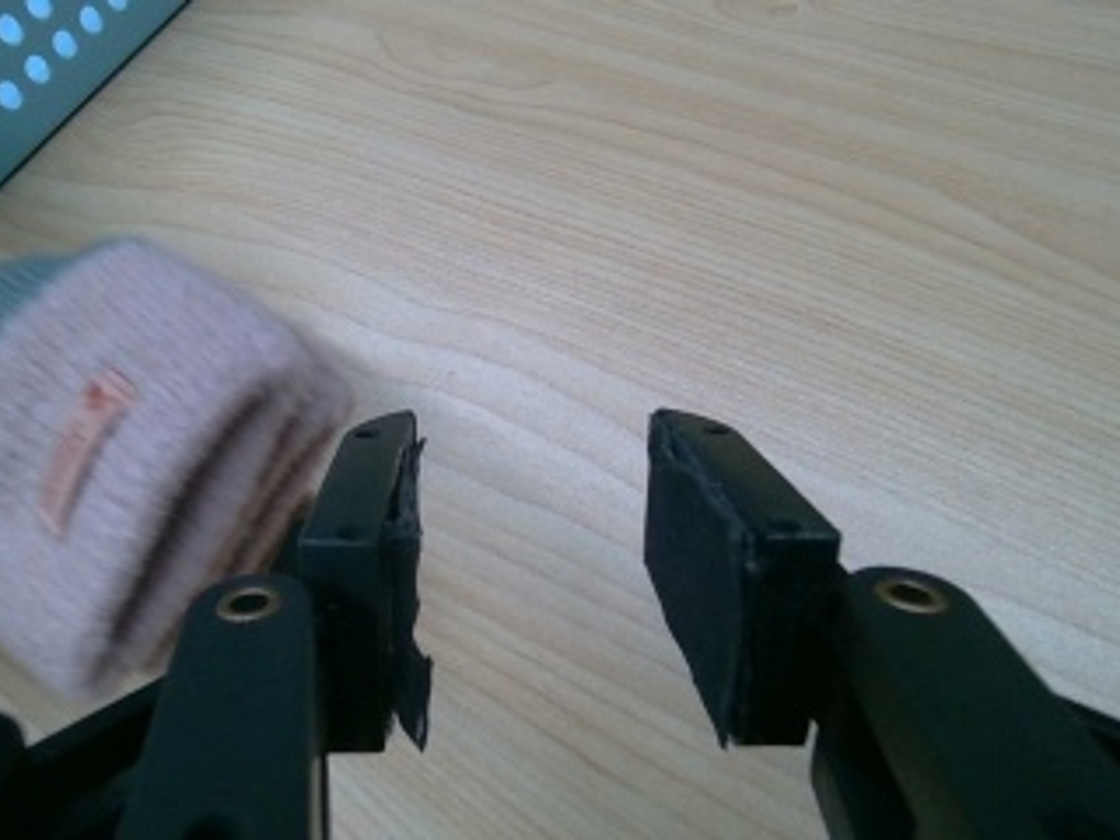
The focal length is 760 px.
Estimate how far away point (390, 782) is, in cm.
16.0
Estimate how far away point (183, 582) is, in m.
0.159
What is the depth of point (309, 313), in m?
0.229
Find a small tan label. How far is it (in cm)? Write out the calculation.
Position in the image: (110, 393)
Opposite edges: (43, 520), (120, 374)
Size in pixels = √((120 − 43)² + (520 − 374)²) = 165 px
Real size ≈ 3.2 cm
Distance = focal length × real size ÷ size in pixels = 760 × 3.2 ÷ 165 = 14.7 cm
